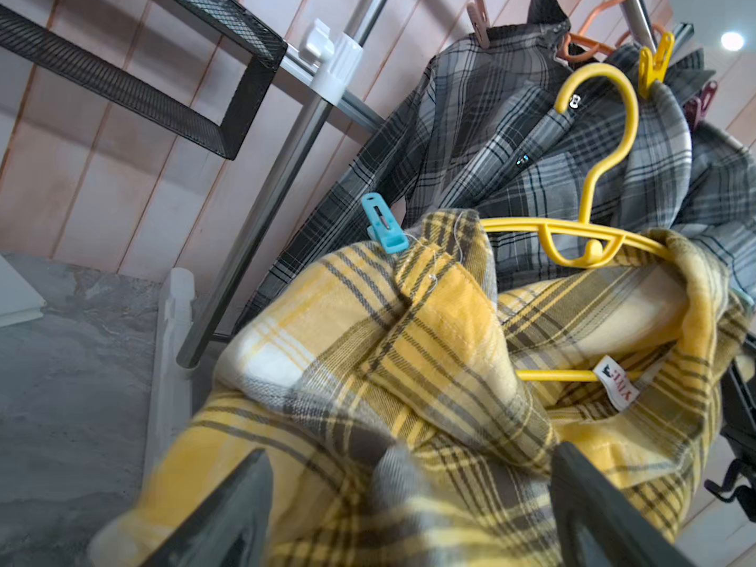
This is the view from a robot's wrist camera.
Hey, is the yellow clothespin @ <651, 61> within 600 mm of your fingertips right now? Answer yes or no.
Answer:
Yes
